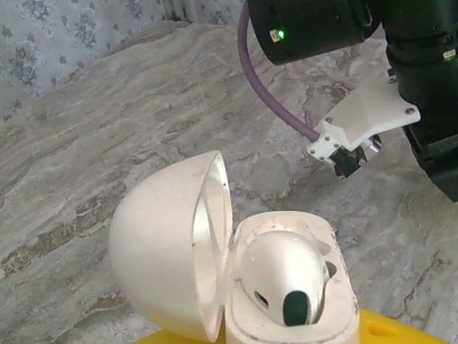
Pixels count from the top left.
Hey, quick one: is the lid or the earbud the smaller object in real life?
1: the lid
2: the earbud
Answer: 2
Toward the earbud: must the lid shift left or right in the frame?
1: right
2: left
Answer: 1
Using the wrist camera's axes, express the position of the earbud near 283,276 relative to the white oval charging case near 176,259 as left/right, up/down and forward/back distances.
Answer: Right 1.4 centimetres, down 0.3 centimetres, forward 0.3 centimetres
